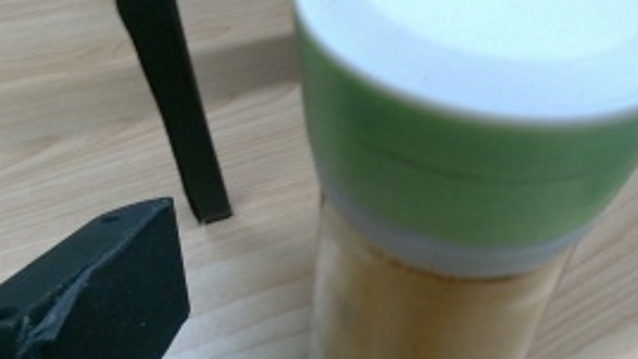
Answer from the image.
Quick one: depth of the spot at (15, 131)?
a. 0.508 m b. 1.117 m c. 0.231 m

c. 0.231 m

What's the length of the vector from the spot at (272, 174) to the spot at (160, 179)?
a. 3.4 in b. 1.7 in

b. 1.7 in

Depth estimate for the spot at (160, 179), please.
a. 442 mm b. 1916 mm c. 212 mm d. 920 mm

c. 212 mm

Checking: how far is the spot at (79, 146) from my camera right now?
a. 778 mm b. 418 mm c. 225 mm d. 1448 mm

c. 225 mm

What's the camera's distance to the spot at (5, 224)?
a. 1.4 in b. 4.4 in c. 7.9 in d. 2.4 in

c. 7.9 in

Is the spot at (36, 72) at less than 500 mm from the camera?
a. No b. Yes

b. Yes

